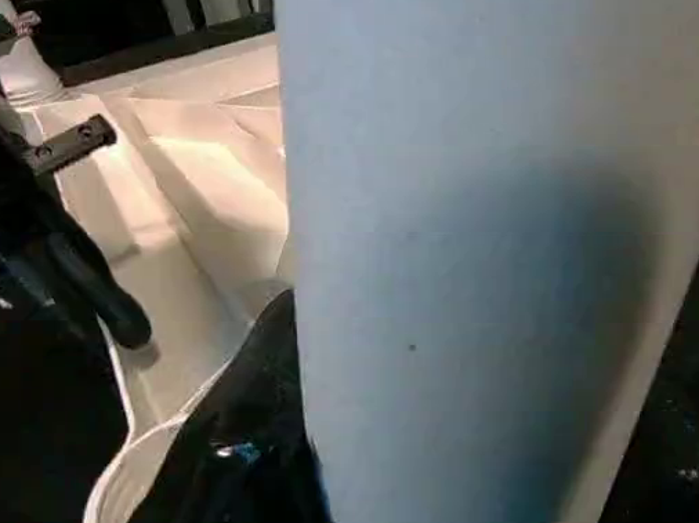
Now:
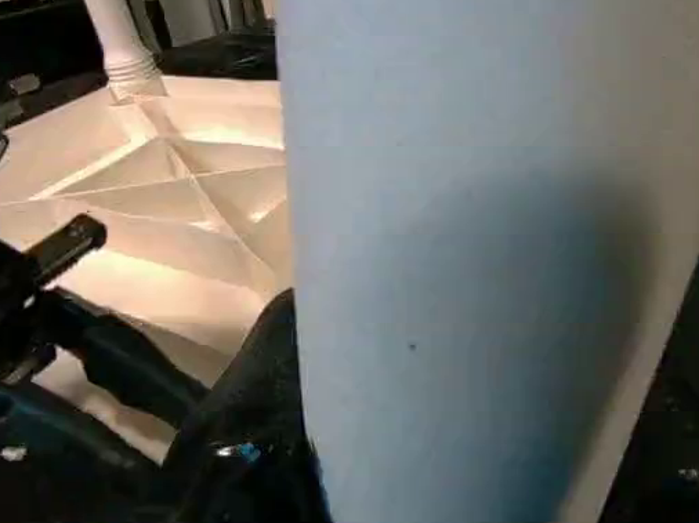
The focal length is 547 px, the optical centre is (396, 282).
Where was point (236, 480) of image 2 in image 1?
on the gripper
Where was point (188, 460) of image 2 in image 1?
on the gripper
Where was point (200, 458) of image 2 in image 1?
on the gripper
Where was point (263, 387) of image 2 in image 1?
on the gripper
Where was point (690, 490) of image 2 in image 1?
on the gripper
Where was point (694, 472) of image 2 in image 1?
on the gripper
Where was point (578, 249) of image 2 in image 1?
on the gripper
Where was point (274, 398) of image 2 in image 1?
on the gripper
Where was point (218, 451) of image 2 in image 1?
on the gripper
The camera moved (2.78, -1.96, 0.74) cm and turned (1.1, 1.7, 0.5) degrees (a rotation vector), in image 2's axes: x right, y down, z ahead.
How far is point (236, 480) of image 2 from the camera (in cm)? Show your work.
In image 1: it moves with the camera, so can't triangulate
Estimated depth ≈ 6.5 cm
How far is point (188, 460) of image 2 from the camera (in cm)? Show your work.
In image 1: it moves with the camera, so can't triangulate
Estimated depth ≈ 6.8 cm
